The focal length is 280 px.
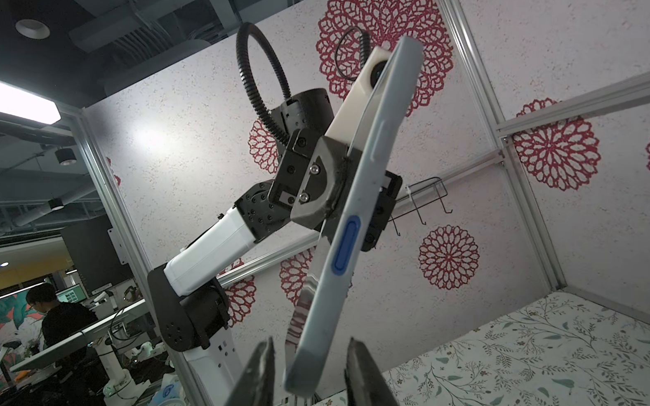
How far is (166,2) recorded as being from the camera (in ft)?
7.290

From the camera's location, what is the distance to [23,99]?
54.9cm

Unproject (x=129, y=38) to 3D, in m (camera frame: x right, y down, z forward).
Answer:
(-1.775, -1.399, 2.399)

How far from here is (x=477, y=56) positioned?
743 mm

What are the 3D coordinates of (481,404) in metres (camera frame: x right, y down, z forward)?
(0.294, 0.357, 0.543)

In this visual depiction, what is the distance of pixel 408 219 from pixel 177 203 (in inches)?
25.29

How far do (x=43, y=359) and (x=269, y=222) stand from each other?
0.928 meters

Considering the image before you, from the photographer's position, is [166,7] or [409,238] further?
[166,7]

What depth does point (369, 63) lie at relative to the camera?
20.6cm

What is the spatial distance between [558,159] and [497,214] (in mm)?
193

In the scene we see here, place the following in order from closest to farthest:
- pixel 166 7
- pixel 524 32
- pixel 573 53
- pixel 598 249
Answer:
pixel 573 53 → pixel 524 32 → pixel 598 249 → pixel 166 7

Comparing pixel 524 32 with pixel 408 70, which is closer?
pixel 408 70

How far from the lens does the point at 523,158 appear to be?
74.7 cm

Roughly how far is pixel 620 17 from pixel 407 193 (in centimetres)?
46.1

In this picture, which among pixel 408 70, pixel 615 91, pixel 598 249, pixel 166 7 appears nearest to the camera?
pixel 408 70

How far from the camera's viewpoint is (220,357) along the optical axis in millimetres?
437

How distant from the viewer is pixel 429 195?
2.509 ft

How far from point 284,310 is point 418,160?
1.780 feet

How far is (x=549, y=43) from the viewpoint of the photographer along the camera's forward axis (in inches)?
22.17

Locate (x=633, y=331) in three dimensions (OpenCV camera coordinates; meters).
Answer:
(0.584, 0.229, 0.556)

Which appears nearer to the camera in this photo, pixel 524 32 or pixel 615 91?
pixel 615 91

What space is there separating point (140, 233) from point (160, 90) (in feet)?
1.228

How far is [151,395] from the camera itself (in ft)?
3.674
